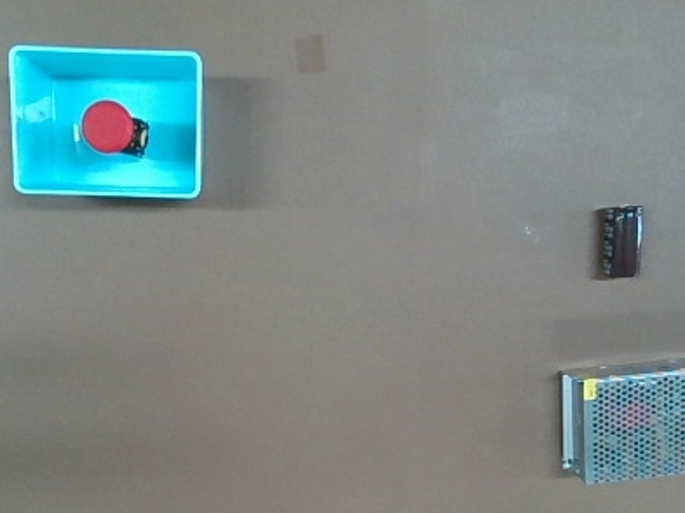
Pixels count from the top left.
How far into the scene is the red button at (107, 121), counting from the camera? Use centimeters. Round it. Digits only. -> 51
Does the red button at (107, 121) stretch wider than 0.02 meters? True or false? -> True.
